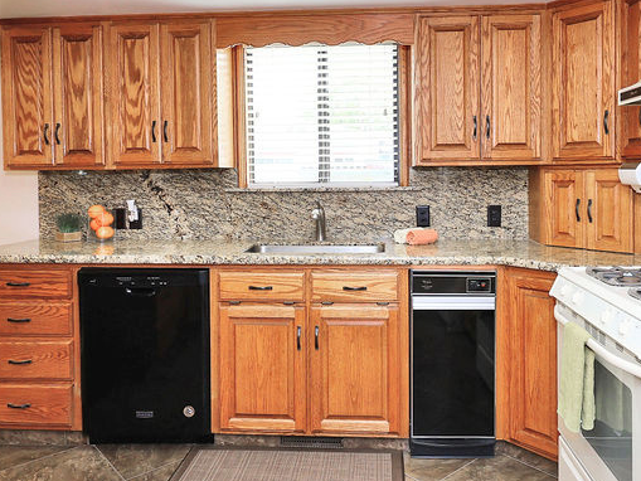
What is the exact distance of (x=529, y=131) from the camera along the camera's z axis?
2.94 m

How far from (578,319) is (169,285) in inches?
72.5

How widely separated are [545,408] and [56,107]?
293 centimetres

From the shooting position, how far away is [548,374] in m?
2.55

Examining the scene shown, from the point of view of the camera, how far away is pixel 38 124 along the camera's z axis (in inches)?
129

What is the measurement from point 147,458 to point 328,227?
1.48 meters

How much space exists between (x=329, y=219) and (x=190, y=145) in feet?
2.88

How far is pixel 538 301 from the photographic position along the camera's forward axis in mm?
2553

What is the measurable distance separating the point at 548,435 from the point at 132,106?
2.63 m

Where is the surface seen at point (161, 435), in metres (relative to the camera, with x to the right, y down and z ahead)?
(-0.76, 0.93, 2.99)

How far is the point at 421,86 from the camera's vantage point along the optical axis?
300cm

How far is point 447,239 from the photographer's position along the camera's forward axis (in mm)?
3331

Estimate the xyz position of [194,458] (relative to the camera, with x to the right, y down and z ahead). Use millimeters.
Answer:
(-578, 1007, 2868)

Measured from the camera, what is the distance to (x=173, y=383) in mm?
2947

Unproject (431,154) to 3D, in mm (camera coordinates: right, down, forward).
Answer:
(588, -460, 3033)

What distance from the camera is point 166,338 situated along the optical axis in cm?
292

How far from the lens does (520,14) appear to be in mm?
2881

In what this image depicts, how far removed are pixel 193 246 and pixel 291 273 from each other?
0.71 metres

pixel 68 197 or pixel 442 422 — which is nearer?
pixel 442 422

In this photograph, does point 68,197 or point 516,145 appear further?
point 68,197

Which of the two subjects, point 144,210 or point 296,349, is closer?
point 296,349
